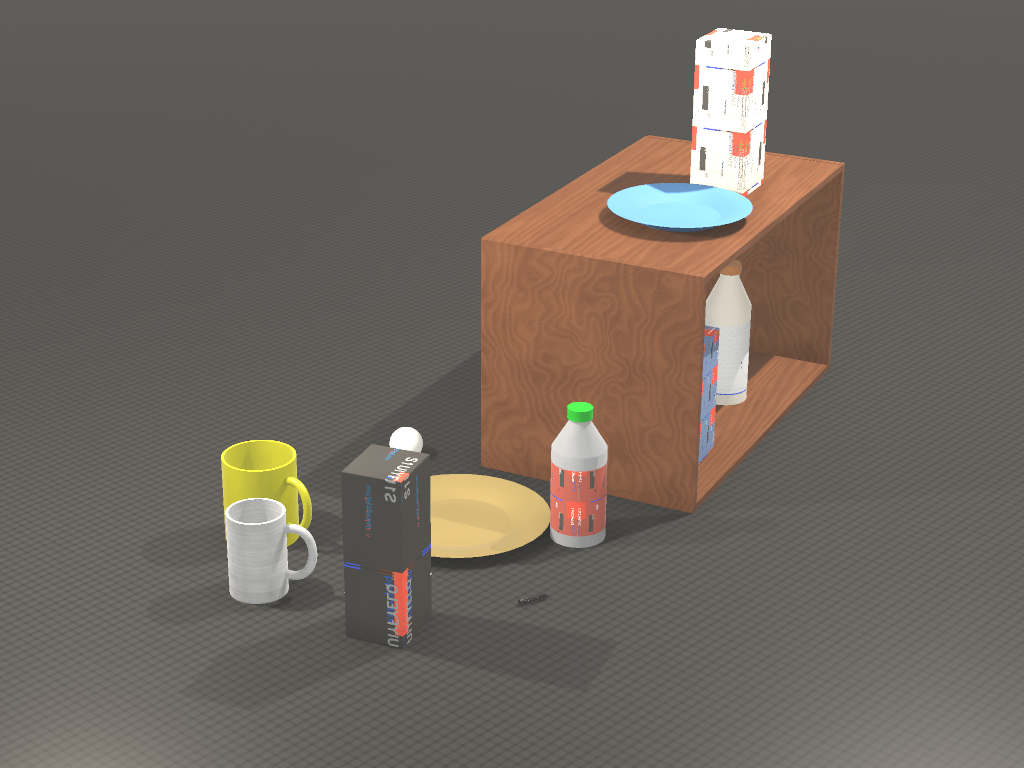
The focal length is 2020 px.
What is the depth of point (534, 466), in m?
2.55
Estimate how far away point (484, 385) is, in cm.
253.7
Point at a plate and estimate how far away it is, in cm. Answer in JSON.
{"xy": [483, 515], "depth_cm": 244.6}
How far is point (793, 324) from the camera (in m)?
2.88
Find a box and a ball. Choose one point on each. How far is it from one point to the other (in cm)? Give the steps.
Box: at (730, 109), depth ~ 257.7 cm
Ball: at (406, 439), depth ~ 257.4 cm
Gap in the image plane ~ 59.0 cm
Depth gap = 257.7 - 257.4 = 0.3 cm
Distance = sqrt(gap in the image plane**2 + depth gap**2) = sqrt(59.0**2 + 0.3**2) = 59.0 cm
